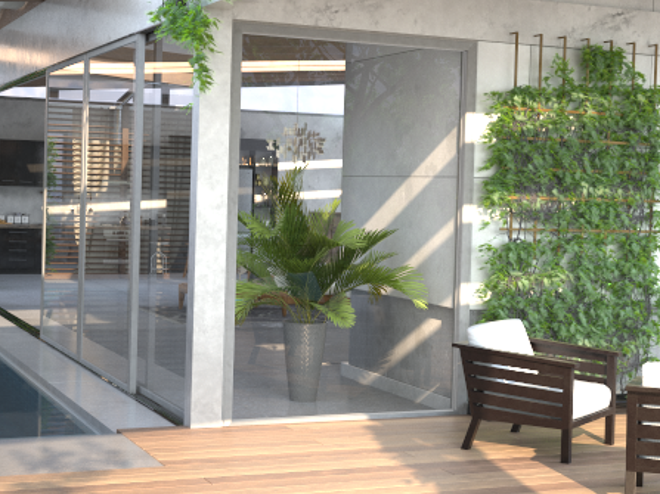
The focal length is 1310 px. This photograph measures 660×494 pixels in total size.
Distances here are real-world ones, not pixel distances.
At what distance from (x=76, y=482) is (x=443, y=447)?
2339mm

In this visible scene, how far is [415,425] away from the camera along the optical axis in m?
8.80

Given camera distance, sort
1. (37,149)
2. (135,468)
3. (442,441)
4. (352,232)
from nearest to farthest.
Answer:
(135,468)
(442,441)
(352,232)
(37,149)

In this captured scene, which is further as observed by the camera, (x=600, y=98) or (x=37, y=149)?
(x=37, y=149)

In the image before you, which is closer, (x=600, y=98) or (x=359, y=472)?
(x=359, y=472)

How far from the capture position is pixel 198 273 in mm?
8456

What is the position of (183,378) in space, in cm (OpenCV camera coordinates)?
(-99, 89, 897)

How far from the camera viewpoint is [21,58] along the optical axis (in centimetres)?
1454

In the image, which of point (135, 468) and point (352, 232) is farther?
point (352, 232)

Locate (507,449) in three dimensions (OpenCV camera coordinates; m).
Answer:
(1.09, 1.24, 8.06)

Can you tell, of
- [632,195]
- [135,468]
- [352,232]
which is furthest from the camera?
[632,195]

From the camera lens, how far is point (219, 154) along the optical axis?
8465 millimetres

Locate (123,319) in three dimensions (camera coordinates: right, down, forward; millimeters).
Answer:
(-1598, 558, 10196)

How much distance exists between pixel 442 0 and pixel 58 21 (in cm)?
499

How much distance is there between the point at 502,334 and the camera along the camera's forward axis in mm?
8208

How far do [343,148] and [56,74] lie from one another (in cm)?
487

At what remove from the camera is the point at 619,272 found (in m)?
9.49

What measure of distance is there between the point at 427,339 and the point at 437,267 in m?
0.51

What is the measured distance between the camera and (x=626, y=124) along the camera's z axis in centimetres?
954

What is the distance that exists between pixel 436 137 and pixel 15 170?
583 inches

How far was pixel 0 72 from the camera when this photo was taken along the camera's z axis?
15875 millimetres

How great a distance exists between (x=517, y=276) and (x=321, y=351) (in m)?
1.50

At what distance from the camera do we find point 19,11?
14806mm
